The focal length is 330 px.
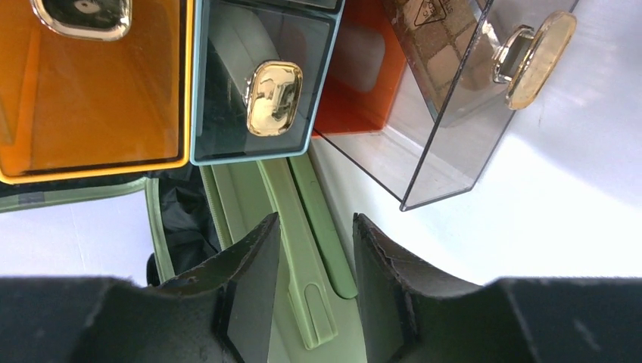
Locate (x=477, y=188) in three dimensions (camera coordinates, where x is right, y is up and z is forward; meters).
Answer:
(0.100, -0.004, 0.205)

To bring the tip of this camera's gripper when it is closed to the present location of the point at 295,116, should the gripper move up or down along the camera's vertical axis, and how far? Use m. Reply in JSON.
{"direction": "up", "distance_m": 0.055}

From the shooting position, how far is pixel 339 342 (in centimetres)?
25.4

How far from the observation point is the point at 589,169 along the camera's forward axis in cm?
15.8

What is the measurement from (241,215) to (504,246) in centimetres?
18.3

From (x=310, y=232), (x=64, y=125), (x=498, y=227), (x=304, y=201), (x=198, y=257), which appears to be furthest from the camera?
(x=198, y=257)

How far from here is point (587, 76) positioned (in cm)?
15.3

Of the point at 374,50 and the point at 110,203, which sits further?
the point at 110,203

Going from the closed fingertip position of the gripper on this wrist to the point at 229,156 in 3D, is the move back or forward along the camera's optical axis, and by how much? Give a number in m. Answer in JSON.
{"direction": "forward", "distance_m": 0.030}

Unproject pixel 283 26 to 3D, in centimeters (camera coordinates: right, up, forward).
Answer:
(-1.7, 7.4, 15.4)

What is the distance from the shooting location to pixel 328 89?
291mm

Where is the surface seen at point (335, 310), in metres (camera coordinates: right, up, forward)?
(0.014, -0.106, 0.270)

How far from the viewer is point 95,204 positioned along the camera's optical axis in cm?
68.0

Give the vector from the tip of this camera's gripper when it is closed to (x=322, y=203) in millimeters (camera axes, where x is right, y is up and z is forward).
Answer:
(5, -3, 172)

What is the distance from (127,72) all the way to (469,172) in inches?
6.99

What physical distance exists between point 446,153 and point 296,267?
14.0cm

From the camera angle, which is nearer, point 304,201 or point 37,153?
point 37,153

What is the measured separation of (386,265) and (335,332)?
0.597 feet

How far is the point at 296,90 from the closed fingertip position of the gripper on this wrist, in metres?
0.065

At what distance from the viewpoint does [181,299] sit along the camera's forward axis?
0.042 meters

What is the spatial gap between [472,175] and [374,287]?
133mm

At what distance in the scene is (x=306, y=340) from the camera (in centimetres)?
23.6

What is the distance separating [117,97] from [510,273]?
0.226 meters

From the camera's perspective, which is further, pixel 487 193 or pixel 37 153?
pixel 487 193

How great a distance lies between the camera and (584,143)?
0.517 feet

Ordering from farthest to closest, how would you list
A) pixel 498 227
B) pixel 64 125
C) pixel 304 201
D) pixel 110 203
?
pixel 110 203
pixel 304 201
pixel 498 227
pixel 64 125

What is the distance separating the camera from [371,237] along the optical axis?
0.109 metres
